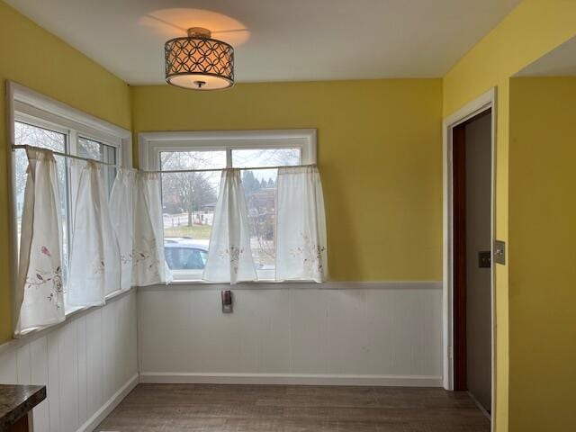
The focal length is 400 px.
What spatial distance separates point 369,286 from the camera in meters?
3.11

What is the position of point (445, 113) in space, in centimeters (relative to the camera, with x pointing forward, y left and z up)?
(299, -117, 76)

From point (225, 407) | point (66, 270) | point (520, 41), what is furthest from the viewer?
point (225, 407)

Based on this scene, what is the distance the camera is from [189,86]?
85.0 inches

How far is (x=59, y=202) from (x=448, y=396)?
2.89 meters

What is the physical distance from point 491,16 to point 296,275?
2.02 meters

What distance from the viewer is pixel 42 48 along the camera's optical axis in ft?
6.98

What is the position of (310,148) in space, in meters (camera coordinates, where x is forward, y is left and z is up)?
(3.12, -0.17, 0.52)

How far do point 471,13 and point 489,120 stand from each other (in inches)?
46.2

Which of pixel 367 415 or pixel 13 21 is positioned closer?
pixel 13 21

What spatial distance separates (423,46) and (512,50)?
0.58 metres

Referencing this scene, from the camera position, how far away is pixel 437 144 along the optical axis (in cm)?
305

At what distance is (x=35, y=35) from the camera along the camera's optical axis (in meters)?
2.07

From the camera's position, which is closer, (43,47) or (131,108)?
(43,47)

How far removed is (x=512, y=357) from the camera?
2.01m

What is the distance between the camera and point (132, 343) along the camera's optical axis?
124 inches

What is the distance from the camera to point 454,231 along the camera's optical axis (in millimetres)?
2963

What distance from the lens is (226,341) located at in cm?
320

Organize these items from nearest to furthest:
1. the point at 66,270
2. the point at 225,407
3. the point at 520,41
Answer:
the point at 520,41
the point at 66,270
the point at 225,407

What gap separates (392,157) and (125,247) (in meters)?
2.09

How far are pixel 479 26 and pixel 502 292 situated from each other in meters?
1.41

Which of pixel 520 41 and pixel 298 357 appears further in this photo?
pixel 298 357

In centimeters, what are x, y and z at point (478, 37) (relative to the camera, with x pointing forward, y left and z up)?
(231, -109, 102)
